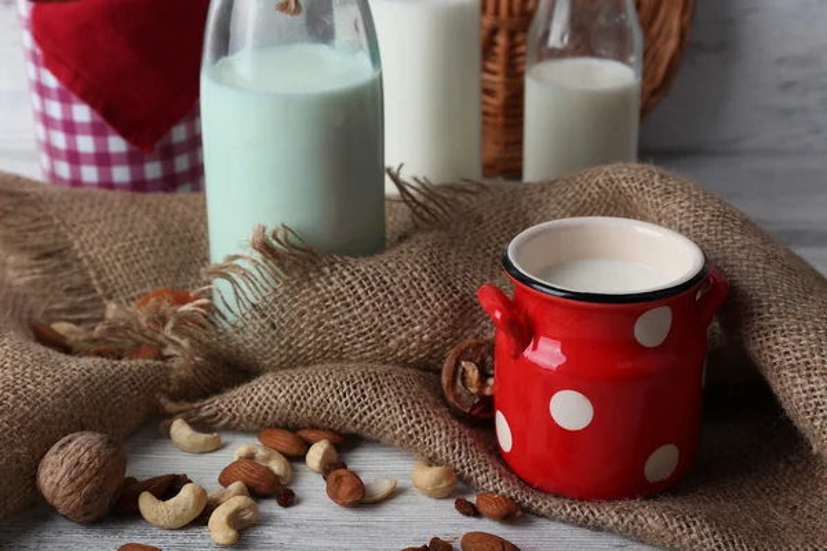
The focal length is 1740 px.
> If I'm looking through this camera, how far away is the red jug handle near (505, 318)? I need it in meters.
0.682m from the camera.
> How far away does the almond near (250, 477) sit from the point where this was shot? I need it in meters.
It's about 0.710m away.
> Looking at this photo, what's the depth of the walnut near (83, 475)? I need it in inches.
The depth is 26.8in.
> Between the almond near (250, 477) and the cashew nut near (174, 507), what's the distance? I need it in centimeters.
Best guess: 3.6cm.
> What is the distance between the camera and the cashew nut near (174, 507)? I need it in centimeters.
Somewhere near 68.9cm.
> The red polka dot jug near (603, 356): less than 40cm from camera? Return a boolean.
false
